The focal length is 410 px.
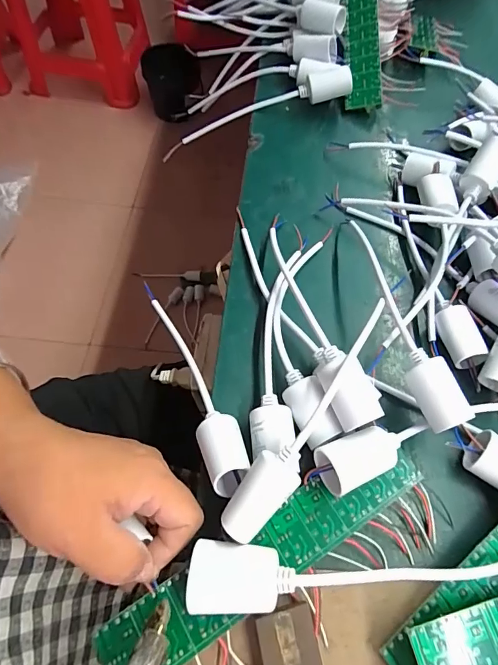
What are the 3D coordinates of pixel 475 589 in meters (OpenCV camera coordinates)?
(0.130, 0.146, 0.224)

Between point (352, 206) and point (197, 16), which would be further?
point (197, 16)

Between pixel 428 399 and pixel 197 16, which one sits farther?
pixel 197 16

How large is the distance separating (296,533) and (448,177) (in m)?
0.319

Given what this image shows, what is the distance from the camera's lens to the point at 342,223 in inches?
14.53

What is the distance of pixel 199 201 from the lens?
4.885 ft

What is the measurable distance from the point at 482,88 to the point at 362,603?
18.73 inches

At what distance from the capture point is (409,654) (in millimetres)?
213

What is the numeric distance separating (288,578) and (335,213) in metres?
0.293

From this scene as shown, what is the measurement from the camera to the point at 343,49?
1.485ft

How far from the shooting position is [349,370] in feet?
0.809

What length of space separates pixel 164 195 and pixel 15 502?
4.659ft

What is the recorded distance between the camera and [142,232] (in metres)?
1.483

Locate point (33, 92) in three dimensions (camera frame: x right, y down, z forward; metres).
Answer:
(-0.875, -0.990, 1.808)

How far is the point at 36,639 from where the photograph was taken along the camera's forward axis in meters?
0.232

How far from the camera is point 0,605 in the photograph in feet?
0.709

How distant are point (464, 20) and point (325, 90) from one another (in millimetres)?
298

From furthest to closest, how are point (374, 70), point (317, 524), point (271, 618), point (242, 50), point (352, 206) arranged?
point (242, 50) → point (374, 70) → point (352, 206) → point (317, 524) → point (271, 618)

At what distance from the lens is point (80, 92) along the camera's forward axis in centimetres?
177.1

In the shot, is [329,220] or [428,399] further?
[329,220]

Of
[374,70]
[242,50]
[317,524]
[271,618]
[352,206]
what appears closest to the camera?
[271,618]

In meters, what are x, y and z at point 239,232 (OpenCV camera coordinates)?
(-0.006, -0.087, 0.366)

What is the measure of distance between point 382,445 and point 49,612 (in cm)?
21.7
